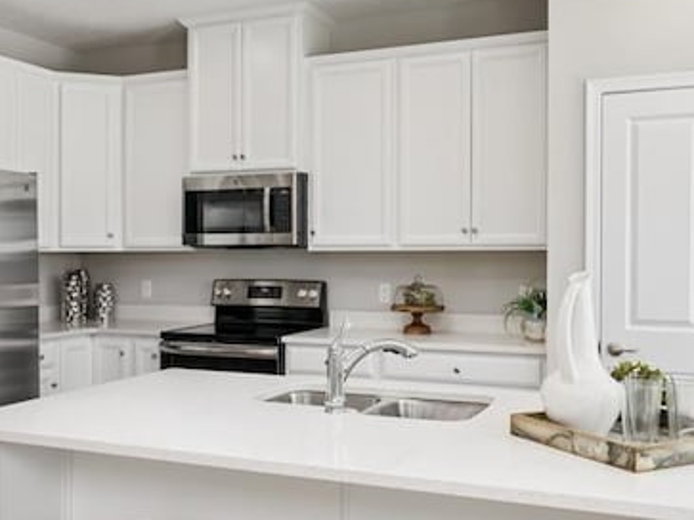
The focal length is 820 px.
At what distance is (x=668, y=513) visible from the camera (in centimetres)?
138

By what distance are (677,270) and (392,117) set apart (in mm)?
1586

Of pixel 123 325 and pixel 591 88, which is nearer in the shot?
pixel 591 88

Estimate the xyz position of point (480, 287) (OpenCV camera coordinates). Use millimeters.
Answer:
(713, 148, 4375)

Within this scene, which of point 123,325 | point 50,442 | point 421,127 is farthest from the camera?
point 123,325

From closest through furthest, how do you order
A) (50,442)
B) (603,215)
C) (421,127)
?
1. (50,442)
2. (603,215)
3. (421,127)

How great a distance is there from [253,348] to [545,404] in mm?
2417

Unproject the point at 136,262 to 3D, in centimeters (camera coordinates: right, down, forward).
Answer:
(-136, 2, 525)

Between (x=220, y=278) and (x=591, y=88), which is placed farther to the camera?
(x=220, y=278)

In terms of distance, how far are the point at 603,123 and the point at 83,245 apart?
2994mm

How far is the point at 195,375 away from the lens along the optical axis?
280cm

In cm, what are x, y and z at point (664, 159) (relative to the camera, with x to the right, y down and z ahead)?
(128, -41, 333)

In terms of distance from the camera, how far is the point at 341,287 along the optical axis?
469cm

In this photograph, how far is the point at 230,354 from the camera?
4122 millimetres

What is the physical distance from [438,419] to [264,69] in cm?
260

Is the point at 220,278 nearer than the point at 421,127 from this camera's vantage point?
No

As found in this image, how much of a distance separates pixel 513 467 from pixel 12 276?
9.68 ft

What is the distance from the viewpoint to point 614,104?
134 inches

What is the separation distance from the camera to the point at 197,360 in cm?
420

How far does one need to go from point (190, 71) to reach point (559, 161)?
2149 mm

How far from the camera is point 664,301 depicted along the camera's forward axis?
333 cm

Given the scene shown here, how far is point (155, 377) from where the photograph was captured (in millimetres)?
2765

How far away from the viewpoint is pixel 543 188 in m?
3.84
